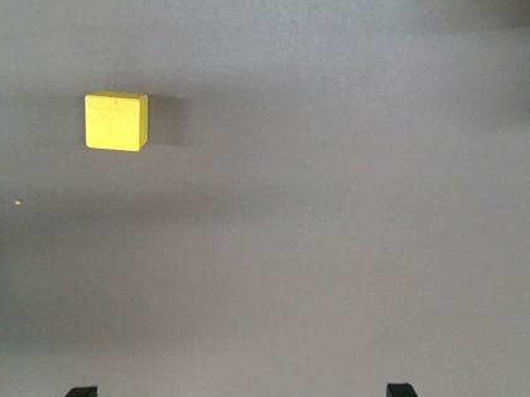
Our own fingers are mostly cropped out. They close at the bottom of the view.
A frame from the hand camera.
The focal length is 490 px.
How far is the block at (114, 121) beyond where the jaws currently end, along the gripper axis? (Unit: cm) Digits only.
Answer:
29.8
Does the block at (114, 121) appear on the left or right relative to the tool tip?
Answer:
left
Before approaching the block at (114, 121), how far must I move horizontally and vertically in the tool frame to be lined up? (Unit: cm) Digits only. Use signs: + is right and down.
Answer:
-13.4, -11.3
